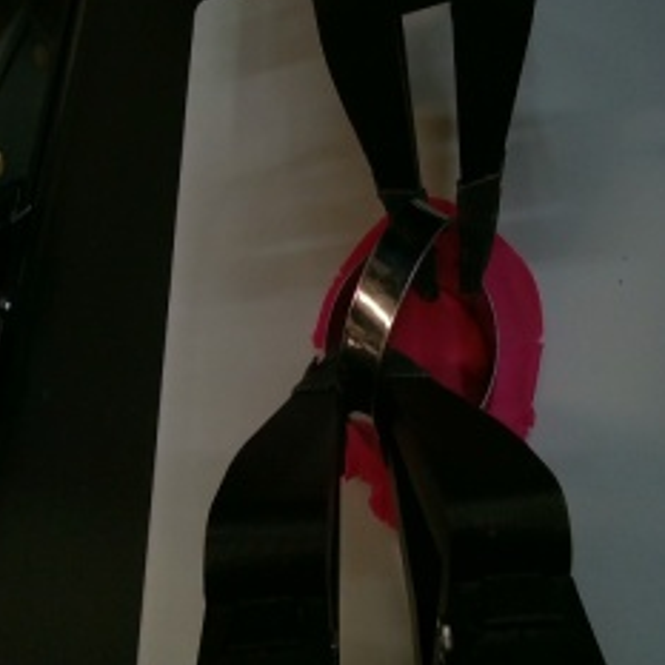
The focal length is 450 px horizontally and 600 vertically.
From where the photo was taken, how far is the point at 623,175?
0.528 ft

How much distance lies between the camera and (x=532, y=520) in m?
0.070

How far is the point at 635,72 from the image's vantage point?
168mm

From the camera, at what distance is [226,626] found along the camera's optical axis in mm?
69

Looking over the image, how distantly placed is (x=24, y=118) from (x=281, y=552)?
25.6 centimetres

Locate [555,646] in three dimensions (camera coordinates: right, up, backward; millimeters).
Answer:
(32, -34, -64)

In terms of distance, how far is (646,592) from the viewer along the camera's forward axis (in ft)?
0.432

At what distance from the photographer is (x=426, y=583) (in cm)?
10.3

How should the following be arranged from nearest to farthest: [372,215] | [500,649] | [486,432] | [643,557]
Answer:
1. [500,649]
2. [486,432]
3. [643,557]
4. [372,215]

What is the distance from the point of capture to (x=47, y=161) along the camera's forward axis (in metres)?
0.230

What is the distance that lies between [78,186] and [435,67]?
0.177 m

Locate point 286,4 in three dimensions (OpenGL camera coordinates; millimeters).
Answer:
(-22, 120, -215)

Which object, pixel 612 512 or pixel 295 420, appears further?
pixel 612 512

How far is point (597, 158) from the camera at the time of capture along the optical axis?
164mm

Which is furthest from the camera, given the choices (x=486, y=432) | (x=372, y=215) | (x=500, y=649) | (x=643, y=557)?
(x=372, y=215)

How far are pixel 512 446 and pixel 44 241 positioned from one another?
0.743 ft

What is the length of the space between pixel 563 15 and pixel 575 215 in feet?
0.220

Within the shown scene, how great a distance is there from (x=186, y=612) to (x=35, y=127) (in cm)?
20.2

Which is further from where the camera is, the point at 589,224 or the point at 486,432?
the point at 589,224

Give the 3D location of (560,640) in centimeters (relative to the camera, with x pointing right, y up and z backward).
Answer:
(3.3, -3.4, -6.4)

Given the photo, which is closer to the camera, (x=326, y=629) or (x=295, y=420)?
(x=326, y=629)

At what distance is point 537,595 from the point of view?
0.069 m

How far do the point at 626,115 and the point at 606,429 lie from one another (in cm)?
9.0
